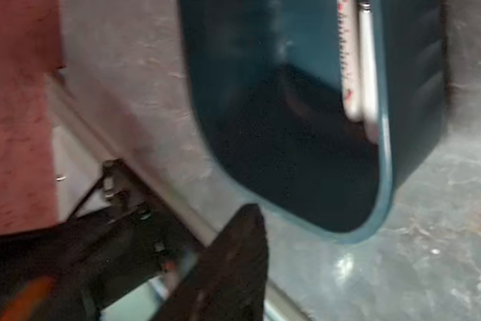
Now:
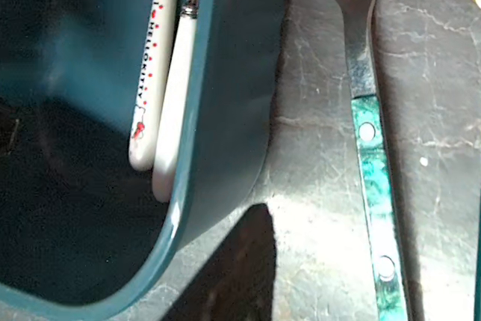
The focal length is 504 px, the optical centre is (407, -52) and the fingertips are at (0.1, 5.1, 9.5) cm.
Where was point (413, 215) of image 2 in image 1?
out of view
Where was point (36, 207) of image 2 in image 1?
[294, 146]
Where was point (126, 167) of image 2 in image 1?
[346, 117]
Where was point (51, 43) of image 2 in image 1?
[273, 23]
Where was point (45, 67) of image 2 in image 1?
[274, 41]
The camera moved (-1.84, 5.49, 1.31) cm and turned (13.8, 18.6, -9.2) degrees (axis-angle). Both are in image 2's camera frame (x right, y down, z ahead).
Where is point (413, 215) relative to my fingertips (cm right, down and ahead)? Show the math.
In image 1: out of view, so can't triangulate
Estimated depth: about 19.9 cm
Right of the camera: about 0.3 cm
Down from the camera: about 9.9 cm
From the fingertips = (right, down, depth) - fingertips = (0.3, 9.9, 19.9) - (0.1, 5.1, 9.5) = (0.2, 4.8, 10.4) cm
If I closed now, would that point be between the fingertips? no
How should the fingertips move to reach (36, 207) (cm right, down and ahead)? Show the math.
In image 1: (294, 146)
Lens distortion: small
With the camera's turn undone = (294, 146) rotated by (-13.8, -18.6, 9.2) degrees = (12, 311)
Shift in y = 311 - 207 = 104 px
Pixels from centre = 311 - (-52) = 363 px
Depth = (focal length * move down - pixels from centre * move ahead) / shift = (504 * 5.49 - 363 * 1.31) / 104 = (2766.96 - 475.53) / 104 = 2291.43 / 104 = 22.0 cm
Right of the camera: about -16.2 cm
Down from the camera: about 10.6 cm
From the fingertips = (right, down, depth) - fingertips = (-16.2, 10.6, 22.0) - (0.1, 5.1, 9.5) = (-16.3, 5.5, 12.5) cm
If I closed now, would that point be between the fingertips? no
